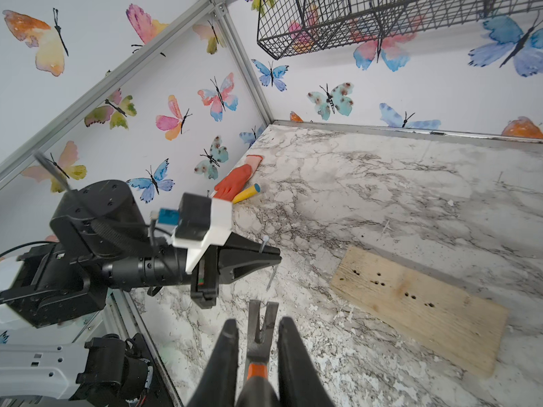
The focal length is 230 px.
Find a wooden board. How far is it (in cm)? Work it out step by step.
Position in the image: (451, 320)
Endpoints: (408, 335), (434, 278)
Size in the image = √((434 - 408)² + (335 - 278)²) = 63 px
Physical size ≈ 8.3 cm
Depth = focal length × physical size / size in the image = 230 × 8.3 / 63 = 30.3 cm
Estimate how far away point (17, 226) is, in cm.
53.0
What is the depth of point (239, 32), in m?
0.696
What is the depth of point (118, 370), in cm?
40.2
